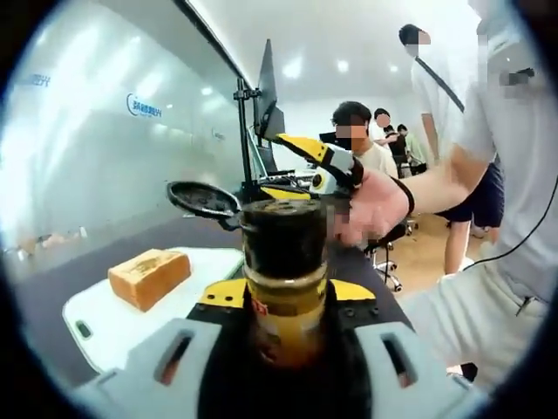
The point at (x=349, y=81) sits 245.3 cm from the camera.
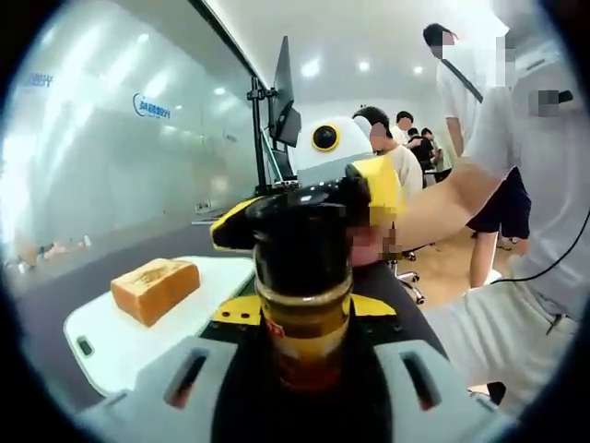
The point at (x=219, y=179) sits 127.6 cm from the camera.
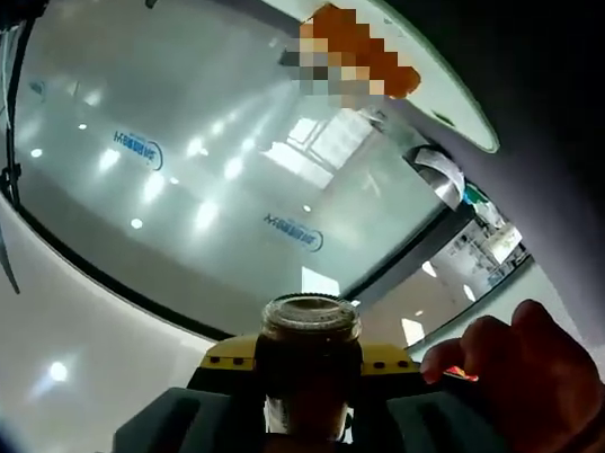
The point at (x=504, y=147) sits 13.9 cm from the camera.
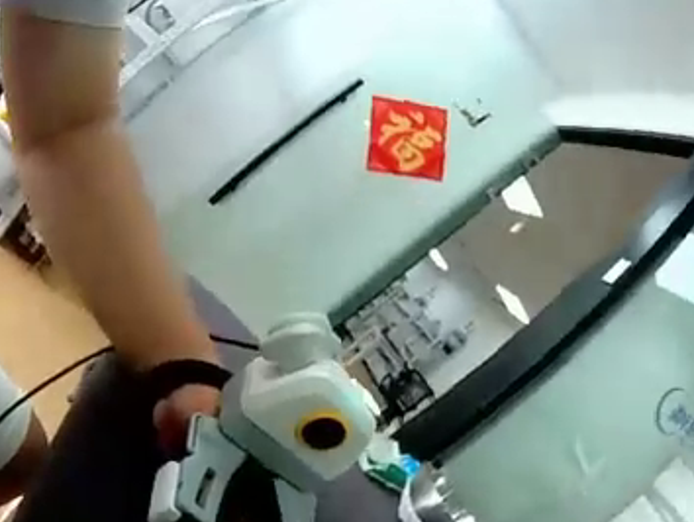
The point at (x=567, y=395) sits 78.3 cm from the camera.
